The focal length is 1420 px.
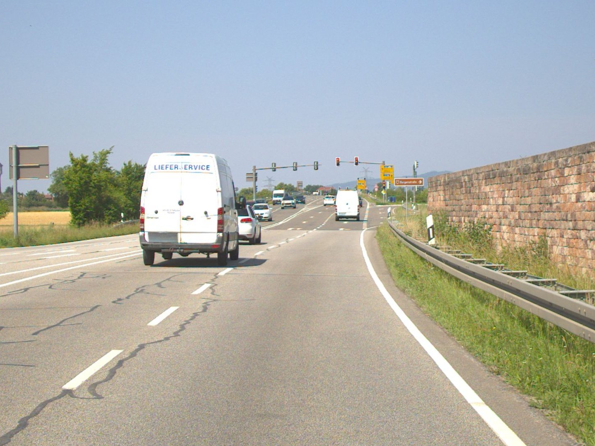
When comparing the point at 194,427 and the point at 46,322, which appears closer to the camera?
the point at 194,427

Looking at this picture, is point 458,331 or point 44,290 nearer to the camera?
point 458,331

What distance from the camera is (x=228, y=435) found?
30.5 feet

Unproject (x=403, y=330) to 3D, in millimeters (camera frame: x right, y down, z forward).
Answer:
(1290, 1302, 17319)

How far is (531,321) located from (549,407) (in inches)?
180

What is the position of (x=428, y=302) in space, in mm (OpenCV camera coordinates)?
(2026, 1228, 22007)

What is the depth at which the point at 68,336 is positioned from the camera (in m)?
15.9

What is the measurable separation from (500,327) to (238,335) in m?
3.00

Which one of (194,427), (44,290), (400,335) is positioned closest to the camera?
(194,427)

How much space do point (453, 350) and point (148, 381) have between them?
4.03 metres

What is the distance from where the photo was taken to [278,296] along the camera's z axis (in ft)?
76.0

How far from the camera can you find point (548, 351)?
13.1 m

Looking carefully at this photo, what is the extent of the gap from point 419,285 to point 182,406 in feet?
50.1

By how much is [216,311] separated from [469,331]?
4.23 m

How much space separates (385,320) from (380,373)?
5.79 meters

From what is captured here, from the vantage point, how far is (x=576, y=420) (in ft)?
32.7

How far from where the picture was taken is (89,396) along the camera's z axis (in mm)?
11058

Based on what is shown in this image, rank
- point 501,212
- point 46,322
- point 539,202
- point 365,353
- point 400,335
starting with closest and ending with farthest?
1. point 365,353
2. point 400,335
3. point 46,322
4. point 539,202
5. point 501,212

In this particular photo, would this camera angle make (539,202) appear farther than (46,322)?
Yes

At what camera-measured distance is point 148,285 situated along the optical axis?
2545cm

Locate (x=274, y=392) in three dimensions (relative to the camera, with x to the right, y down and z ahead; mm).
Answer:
(-185, 1369, 11531)

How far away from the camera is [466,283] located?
21.5 m

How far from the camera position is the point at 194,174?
31603mm
